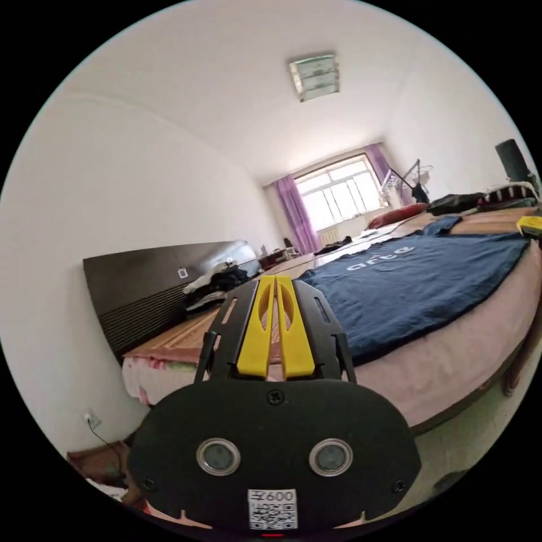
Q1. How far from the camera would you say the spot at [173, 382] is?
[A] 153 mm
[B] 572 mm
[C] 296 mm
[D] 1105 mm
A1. C

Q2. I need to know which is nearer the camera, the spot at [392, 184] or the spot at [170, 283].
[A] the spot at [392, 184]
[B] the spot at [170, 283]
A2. B

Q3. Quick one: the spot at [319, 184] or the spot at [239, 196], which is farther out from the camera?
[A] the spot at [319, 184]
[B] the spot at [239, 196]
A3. A

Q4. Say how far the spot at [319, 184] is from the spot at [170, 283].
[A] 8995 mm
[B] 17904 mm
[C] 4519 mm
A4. C

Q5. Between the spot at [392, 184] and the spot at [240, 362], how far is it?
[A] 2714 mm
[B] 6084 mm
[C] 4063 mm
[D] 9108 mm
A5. C

